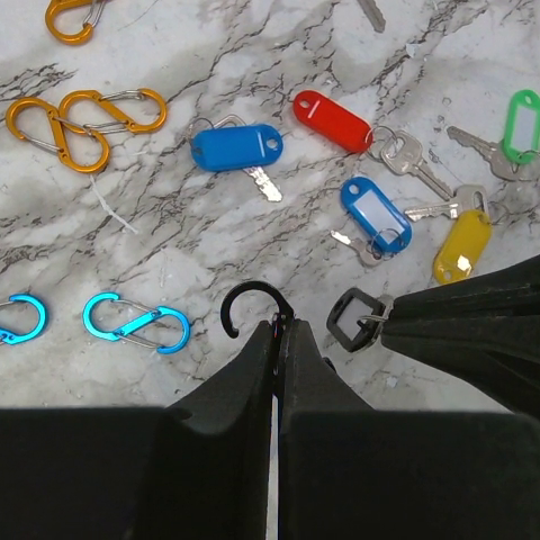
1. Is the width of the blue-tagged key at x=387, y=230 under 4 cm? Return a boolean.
true
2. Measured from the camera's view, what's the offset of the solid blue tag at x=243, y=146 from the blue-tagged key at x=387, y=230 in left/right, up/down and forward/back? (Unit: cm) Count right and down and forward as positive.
[-7.8, -4.2, -1.2]
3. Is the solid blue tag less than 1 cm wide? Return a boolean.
false
